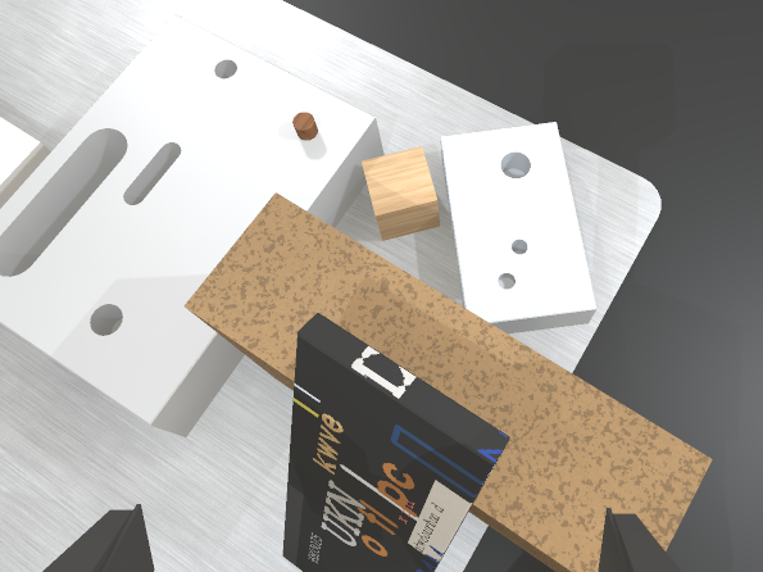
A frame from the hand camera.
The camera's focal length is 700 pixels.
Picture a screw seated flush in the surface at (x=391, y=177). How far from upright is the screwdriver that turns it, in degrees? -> about 0°
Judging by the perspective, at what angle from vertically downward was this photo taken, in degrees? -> about 20°
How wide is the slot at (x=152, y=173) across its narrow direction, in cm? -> about 1 cm
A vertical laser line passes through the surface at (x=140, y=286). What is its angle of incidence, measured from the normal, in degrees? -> about 0°
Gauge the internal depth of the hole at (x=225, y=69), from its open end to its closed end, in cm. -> about 1 cm
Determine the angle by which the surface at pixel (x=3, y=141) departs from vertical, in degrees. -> about 90°
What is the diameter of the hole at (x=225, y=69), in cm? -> about 1 cm
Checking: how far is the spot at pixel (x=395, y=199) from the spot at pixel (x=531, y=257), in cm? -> about 6 cm
